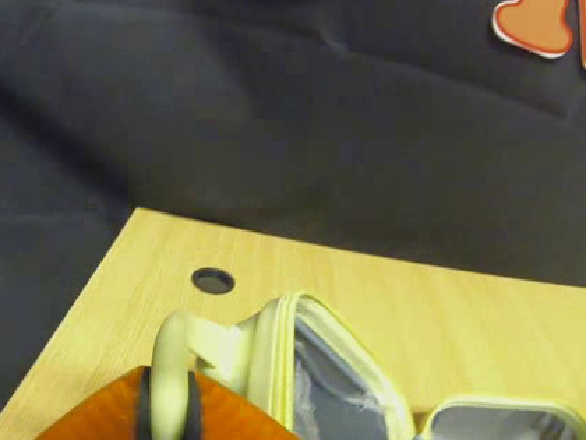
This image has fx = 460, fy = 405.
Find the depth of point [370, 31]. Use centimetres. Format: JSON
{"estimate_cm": 47.5}

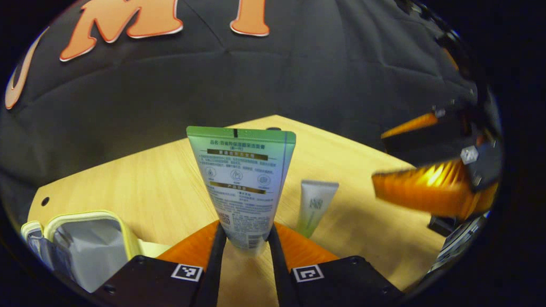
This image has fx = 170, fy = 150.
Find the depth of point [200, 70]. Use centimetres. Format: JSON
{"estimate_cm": 39.5}

